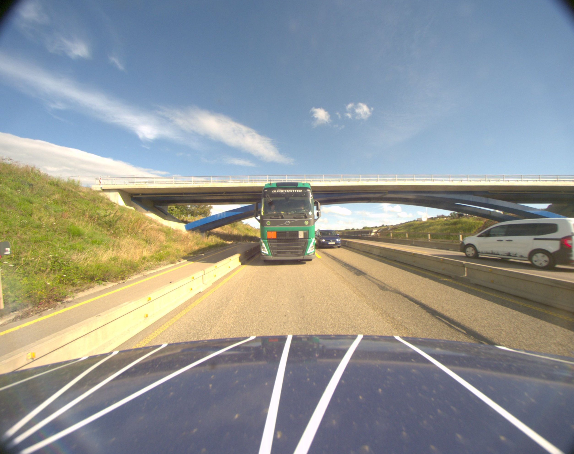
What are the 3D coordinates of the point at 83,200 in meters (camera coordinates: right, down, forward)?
(-14.30, -1.87, 14.95)

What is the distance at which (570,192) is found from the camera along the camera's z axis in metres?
30.6

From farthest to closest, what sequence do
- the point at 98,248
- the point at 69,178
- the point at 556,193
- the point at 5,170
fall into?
the point at 556,193
the point at 69,178
the point at 5,170
the point at 98,248

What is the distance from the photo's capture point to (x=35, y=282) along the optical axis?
18.2 ft

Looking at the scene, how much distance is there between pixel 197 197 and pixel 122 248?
785 inches

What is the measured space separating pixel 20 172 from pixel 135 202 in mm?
18075

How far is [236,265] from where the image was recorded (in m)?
9.01

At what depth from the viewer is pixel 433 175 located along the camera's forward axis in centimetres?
2799

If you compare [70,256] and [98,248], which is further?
[98,248]

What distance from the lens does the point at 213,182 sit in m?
27.7

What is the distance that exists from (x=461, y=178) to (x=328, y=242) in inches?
981

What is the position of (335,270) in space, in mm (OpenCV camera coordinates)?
(1922, 1695, 8147)

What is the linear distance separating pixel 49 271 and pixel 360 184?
1104 inches

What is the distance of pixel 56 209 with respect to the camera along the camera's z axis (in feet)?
39.4

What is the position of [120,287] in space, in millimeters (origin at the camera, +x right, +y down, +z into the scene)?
(-5157, 1870, 6522)

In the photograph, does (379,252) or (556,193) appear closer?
(379,252)

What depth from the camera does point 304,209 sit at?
1118 centimetres

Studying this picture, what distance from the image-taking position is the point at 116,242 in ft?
40.8

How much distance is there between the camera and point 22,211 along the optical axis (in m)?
10.1

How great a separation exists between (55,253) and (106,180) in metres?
24.2

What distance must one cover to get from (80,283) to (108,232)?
8129mm

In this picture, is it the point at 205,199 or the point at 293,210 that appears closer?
the point at 293,210

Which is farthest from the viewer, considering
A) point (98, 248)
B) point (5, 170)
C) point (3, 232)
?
point (5, 170)
